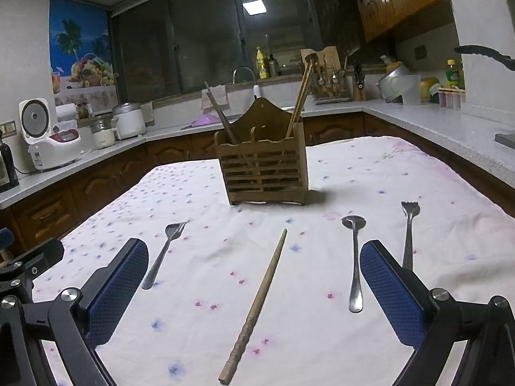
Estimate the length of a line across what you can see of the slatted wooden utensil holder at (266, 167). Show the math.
Physical size: about 18.9 cm
Edge pixels: (256, 99), (264, 201)
Apparent size = sqrt((264 - 256)^2 + (201 - 99)^2) = 102 px
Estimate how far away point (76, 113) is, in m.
1.659
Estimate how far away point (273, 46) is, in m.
1.979
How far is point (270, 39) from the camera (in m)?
1.970
